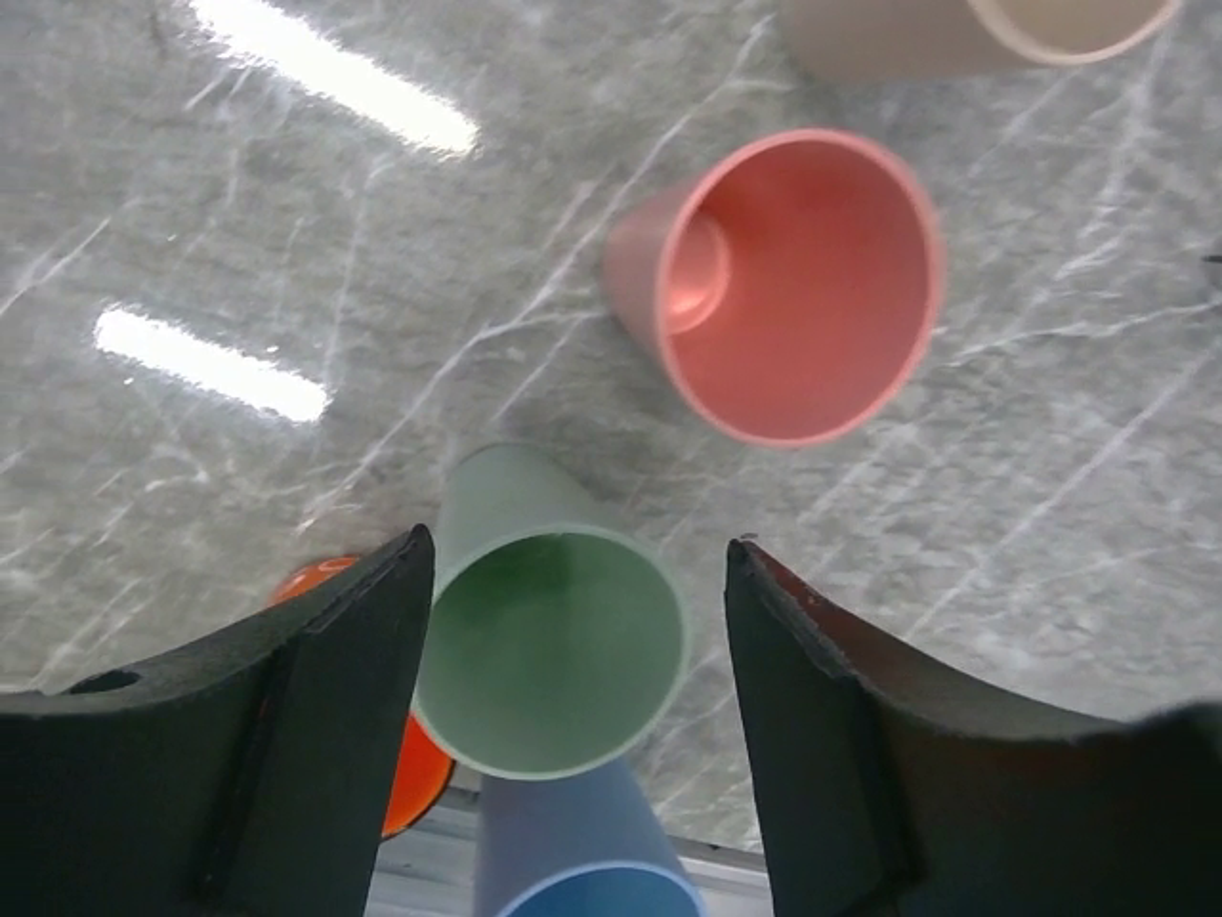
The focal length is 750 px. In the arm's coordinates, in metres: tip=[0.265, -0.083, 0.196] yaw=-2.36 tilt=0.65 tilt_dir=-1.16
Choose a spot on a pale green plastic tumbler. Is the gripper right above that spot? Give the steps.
Pale green plastic tumbler: pixel (558, 640)
Going straight down, the gripper lands at: (480, 386)
Error right in the picture ≈ 0.019 m
Error up in the picture ≈ -0.085 m
Picture right, in the arm's axes = (cos(yaw), sin(yaw)) = (cos(-2.36), sin(-2.36)) = (-0.710, -0.704)
Picture up, in the arm's axes = (-sin(yaw), cos(yaw)) = (0.704, -0.710)
Move = error right × picture right + error up × picture up = 0.019 × (-0.710, -0.704) + (-0.085) × (0.704, -0.710) = (-0.073, 0.047) m
Target = tip + move = (0.265, -0.083) + (-0.073, 0.047) = (0.192, -0.036) m
Distance to move = √((-0.073)² + 0.047²) = 0.087 m
Lined up (within 0.02 m)? 0.087 ≥ 0.02, so no
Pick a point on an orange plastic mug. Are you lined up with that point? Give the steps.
Orange plastic mug: pixel (422, 772)
Going straight down, the gripper lands at: (480, 386)
Error right in the picture ≈ -0.035 m
Error up in the picture ≈ -0.137 m
Picture right, in the arm's axes = (cos(yaw), sin(yaw)) = (cos(-2.36), sin(-2.36)) = (-0.710, -0.704)
Picture up, in the arm's axes = (-sin(yaw), cos(yaw)) = (0.704, -0.710)
Move = error right × picture right + error up × picture up = -0.035 × (-0.710, -0.704) + (-0.137) × (0.704, -0.710) = (-0.072, 0.122) m
Target = tip + move = (0.265, -0.083) + (-0.072, 0.122) = (0.193, 0.039) m
Distance to move = √((-0.072)² + 0.122²) = 0.142 m
Lined up (within 0.02 m)? 0.142 ≥ 0.02, so no
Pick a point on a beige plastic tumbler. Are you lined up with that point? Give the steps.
Beige plastic tumbler: pixel (846, 39)
Going straight down, the gripper lands at: (480, 386)
Error right in the picture ≈ 0.127 m
Error up in the picture ≈ 0.131 m
Picture right, in the arm's axes = (cos(yaw), sin(yaw)) = (cos(-2.36), sin(-2.36)) = (-0.710, -0.704)
Picture up, in the arm's axes = (-sin(yaw), cos(yaw)) = (0.704, -0.710)
Move = error right × picture right + error up × picture up = 0.127 × (-0.710, -0.704) + 0.131 × (0.704, -0.710) = (0.002, -0.182) m
Target = tip + move = (0.265, -0.083) + (0.002, -0.182) = (0.267, -0.265) m
Distance to move = √(0.002² + (-0.182)²) = 0.182 m
Lined up (within 0.02 m)? 0.182 ≥ 0.02, so no
